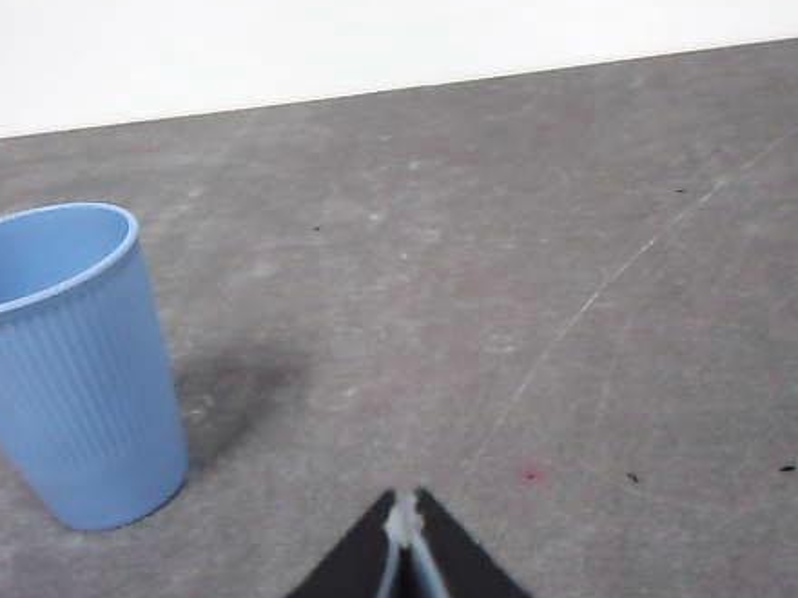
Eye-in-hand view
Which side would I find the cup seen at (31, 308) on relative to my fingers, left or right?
left
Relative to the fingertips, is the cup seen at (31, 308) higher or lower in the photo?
higher
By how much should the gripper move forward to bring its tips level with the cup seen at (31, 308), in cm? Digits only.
12.4
